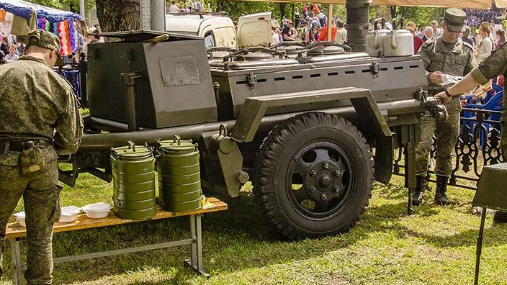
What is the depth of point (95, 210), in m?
5.480
